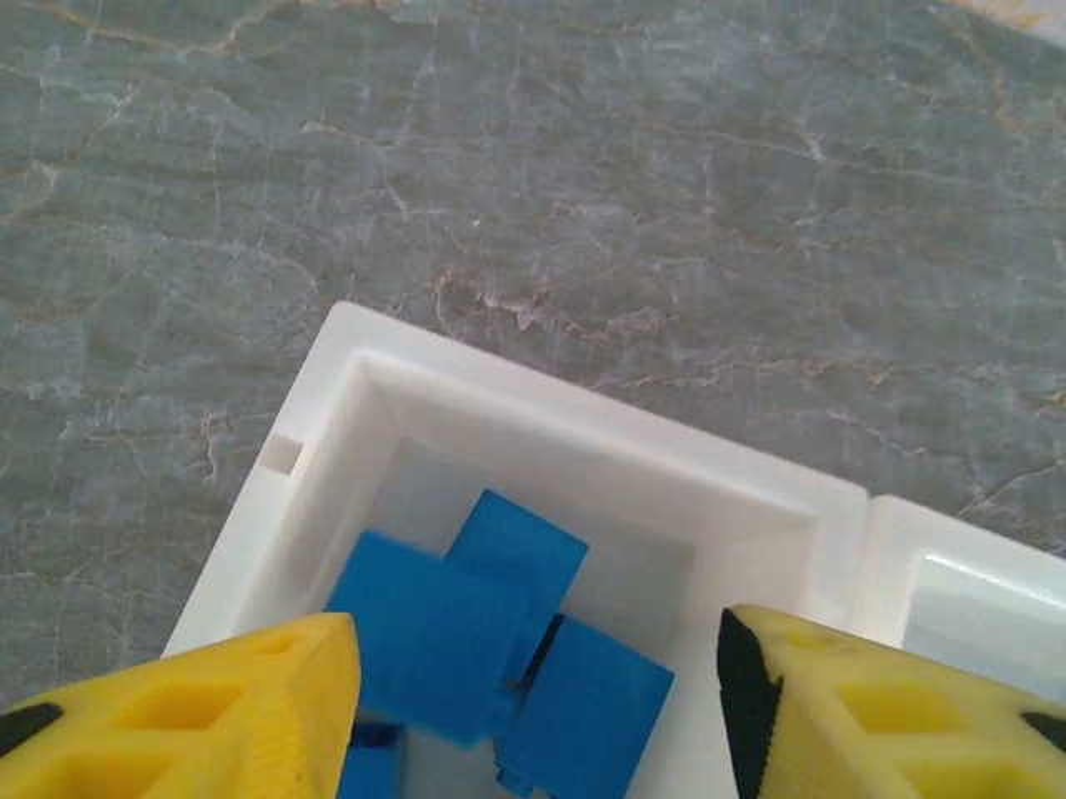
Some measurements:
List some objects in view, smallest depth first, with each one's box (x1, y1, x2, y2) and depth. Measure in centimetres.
white plastic bin: [848, 498, 1066, 704]; 14.0 cm
blue block: [326, 531, 528, 747]; 14.0 cm
blue block: [336, 722, 406, 799]; 15.4 cm
blue block: [496, 619, 673, 799]; 15.8 cm
blue block: [446, 491, 588, 681]; 16.9 cm
white plastic bin: [167, 305, 868, 799]; 17.8 cm

